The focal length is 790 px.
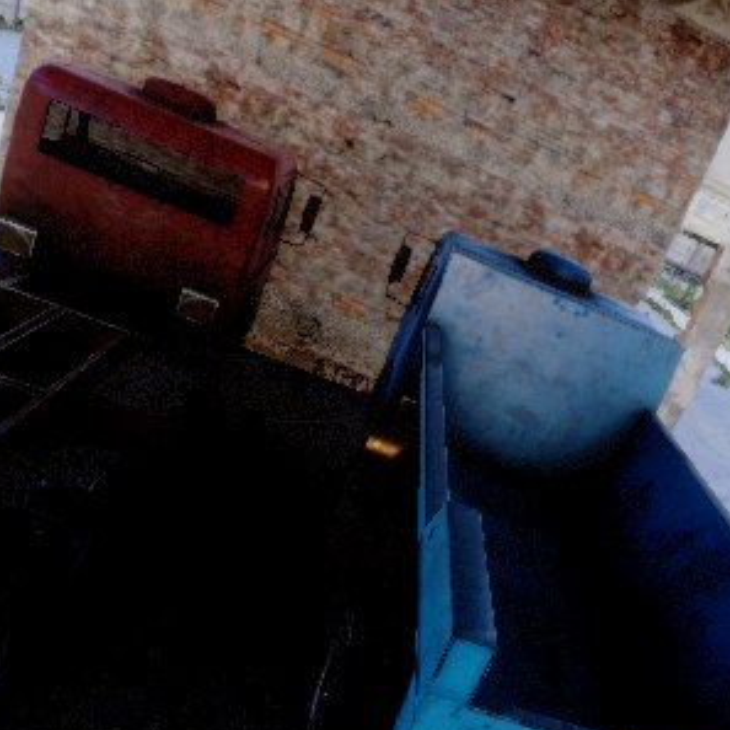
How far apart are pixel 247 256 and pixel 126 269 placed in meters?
1.44

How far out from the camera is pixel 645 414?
843cm

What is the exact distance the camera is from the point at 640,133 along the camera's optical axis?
41.4 feet

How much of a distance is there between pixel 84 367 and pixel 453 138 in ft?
24.9

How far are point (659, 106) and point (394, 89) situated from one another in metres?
4.30

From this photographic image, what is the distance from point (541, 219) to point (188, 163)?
19.1 feet

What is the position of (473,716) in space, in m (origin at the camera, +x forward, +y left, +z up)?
(3.02, -0.44, -1.40)

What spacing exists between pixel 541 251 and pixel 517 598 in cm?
460

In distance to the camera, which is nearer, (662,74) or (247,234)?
(247,234)

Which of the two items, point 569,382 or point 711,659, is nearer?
point 711,659

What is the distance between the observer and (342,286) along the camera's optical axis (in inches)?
545

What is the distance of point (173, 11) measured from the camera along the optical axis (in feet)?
41.9

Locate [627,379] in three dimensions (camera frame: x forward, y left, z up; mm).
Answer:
(8452, -2974, -176)

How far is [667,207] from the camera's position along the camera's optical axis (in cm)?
1293

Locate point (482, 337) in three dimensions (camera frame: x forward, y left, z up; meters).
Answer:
(8.41, -1.32, 0.27)

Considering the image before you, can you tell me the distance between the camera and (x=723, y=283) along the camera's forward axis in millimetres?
12494

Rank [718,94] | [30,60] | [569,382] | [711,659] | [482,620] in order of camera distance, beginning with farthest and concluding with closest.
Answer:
[30,60] > [718,94] > [569,382] > [711,659] > [482,620]

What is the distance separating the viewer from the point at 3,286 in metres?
8.72

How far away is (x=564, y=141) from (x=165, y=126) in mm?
6456

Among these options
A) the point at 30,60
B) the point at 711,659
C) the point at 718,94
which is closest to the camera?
the point at 711,659

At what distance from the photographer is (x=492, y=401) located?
8.52 m

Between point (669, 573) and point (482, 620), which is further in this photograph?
point (669, 573)

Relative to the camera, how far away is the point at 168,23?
12815mm
